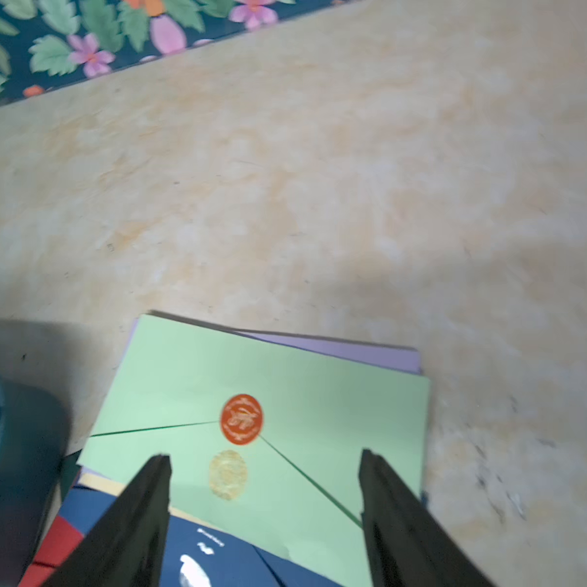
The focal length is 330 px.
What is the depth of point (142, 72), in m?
0.443
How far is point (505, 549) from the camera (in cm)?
16.7
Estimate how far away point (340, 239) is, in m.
0.261
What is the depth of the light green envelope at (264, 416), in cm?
22.6
